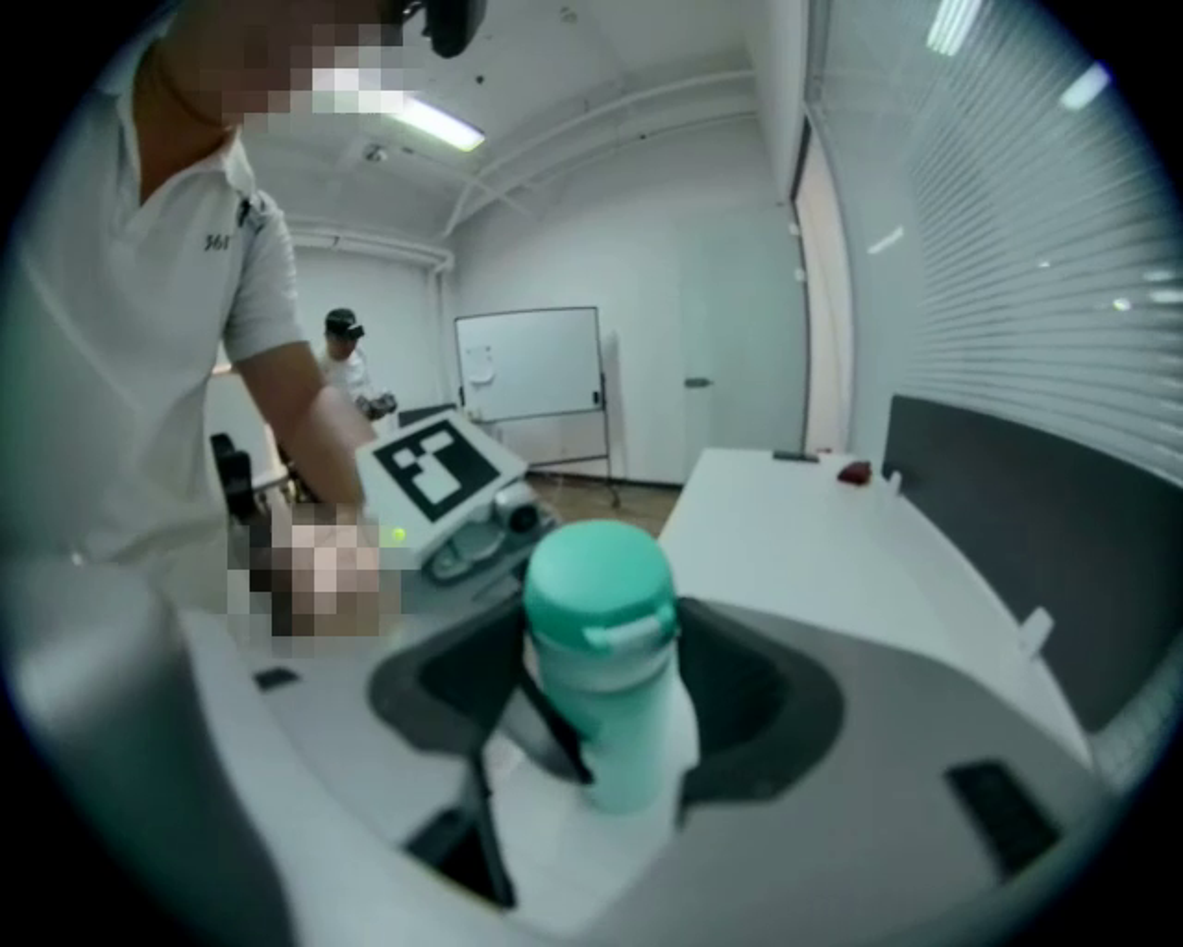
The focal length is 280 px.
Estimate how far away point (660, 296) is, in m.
2.190
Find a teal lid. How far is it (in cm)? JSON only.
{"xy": [597, 579], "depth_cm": 8.6}
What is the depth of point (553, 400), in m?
2.467
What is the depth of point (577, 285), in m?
2.499
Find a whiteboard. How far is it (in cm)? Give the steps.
Pixel: (524, 363)
Edge pixels: (525, 311), (535, 416)
Apparent span = √((535 - 525)² + (416 - 311)²) = 105 px
Physical span ≈ 94.9 cm
Distance from the camera = focal length × physical span / apparent span = 280 × 94.9 / 105 = 253.1 cm
